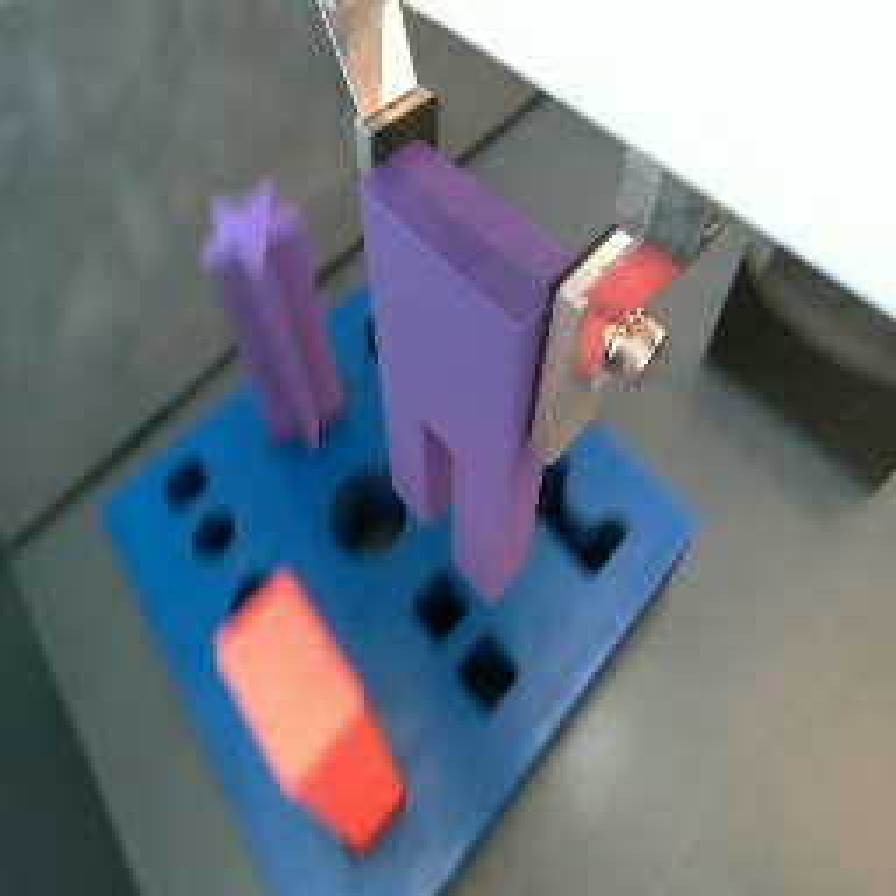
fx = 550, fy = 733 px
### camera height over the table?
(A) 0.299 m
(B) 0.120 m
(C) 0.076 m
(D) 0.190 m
A

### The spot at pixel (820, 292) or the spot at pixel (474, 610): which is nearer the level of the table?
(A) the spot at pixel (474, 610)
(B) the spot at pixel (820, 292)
B

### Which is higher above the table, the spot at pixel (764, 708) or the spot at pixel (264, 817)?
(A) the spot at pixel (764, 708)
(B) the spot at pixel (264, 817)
B

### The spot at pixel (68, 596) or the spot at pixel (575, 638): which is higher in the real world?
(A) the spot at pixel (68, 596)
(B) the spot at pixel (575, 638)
B

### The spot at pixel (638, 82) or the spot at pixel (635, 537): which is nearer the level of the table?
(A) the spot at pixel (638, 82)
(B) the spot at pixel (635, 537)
B

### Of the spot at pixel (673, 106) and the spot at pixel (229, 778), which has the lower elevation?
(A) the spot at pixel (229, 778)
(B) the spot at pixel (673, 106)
A

